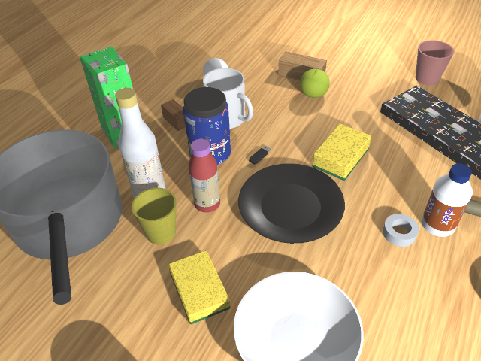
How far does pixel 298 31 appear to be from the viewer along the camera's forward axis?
1.277 meters

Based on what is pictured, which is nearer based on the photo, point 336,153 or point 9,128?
point 336,153

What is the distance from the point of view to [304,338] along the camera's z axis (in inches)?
26.55

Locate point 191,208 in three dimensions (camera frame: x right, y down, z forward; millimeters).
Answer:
(-89, 51, 854)

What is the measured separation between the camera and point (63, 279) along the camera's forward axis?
59.5 cm

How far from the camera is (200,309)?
687 millimetres

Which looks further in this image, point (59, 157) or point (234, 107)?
point (234, 107)

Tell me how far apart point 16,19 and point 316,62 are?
2.927 ft

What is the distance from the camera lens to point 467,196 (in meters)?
0.731

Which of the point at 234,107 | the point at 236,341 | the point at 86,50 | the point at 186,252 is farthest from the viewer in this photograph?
the point at 86,50

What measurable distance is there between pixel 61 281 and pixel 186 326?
0.200m

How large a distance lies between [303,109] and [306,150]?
0.134 metres

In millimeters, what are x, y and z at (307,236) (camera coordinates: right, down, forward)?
(111, 93, 785)

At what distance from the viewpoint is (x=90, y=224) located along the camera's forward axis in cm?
76.4

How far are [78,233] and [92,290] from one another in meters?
0.093

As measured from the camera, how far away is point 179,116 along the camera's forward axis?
3.228 ft

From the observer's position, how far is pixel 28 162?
0.851 metres
